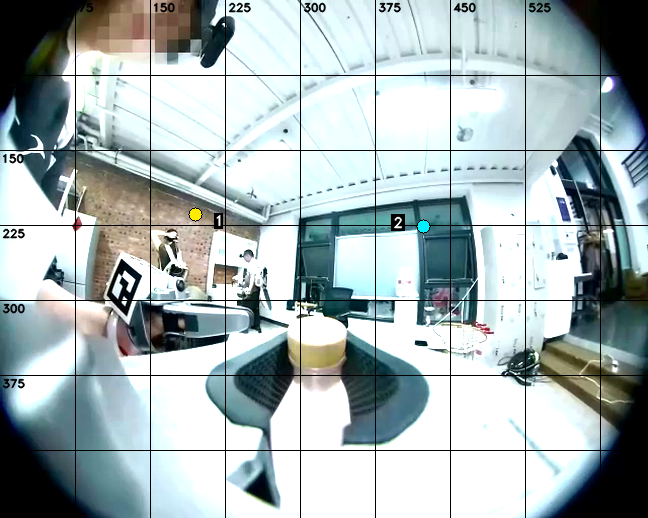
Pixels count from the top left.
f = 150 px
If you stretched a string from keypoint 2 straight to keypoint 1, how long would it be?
Roughly 4.33 m in a straight line.
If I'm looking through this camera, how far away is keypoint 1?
2.49 m or so.
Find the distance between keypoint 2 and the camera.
About 2.44 m from the camera.
